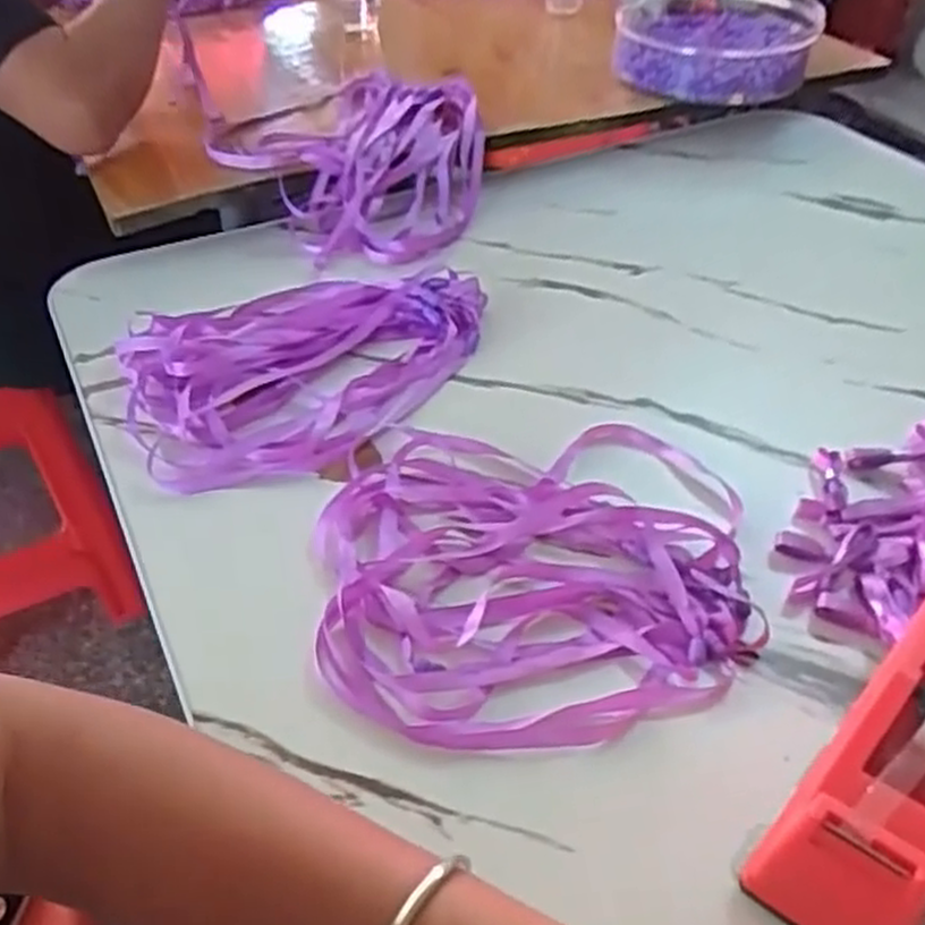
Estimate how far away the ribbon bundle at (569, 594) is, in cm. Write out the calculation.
Endpoints: (317, 622), (766, 622)
Real size: about 24.9 cm
Size in pixels = 766 - 317 = 449 px
Focal length: about 890 px
Depth = focal length * real size / size in pixels = 890 * 24.9 / 449 = 49.4 cm
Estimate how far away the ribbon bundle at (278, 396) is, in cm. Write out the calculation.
Endpoints: (124, 419), (478, 343)
Real size: about 25.9 cm
Size in pixels = sqrt((478 - 124)^2 + (419 - 343)^2) = 362 px
Depth = focal length * real size / size in pixels = 890 * 25.9 / 362 = 63.7 cm
